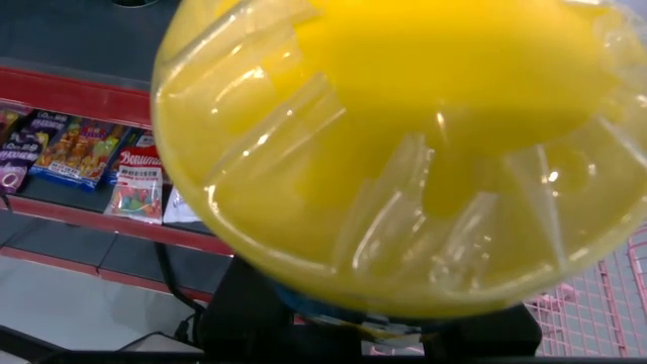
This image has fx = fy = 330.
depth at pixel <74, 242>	42.5 inches
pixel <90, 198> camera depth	28.2 inches
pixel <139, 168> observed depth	28.2 inches
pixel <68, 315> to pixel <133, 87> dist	43.9 inches
